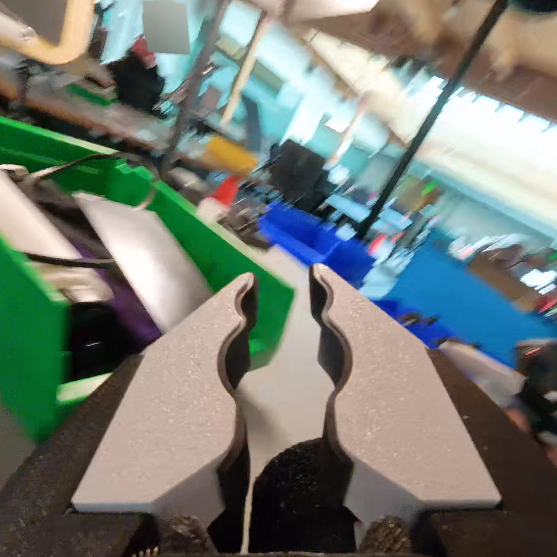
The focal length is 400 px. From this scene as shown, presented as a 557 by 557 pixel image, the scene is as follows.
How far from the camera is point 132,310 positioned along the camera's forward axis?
0.293 m

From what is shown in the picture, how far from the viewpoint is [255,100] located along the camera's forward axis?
3.222m

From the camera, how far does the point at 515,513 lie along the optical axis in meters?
0.057

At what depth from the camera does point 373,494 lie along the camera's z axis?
64mm

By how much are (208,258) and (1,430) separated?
0.739 feet

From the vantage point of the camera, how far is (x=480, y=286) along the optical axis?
0.880 meters

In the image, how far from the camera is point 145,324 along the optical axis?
11.34 inches

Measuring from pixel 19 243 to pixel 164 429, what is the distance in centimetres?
24.0

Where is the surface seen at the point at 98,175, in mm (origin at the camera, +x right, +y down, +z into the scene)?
(-201, -112, 464)

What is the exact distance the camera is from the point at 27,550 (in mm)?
55

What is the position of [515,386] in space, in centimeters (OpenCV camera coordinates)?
(16.4, 7.5, 26.6)

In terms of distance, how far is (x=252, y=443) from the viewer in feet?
0.986

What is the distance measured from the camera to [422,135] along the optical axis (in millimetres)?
1640

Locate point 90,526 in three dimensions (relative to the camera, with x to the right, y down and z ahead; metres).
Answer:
(-0.029, 0.038, 0.058)
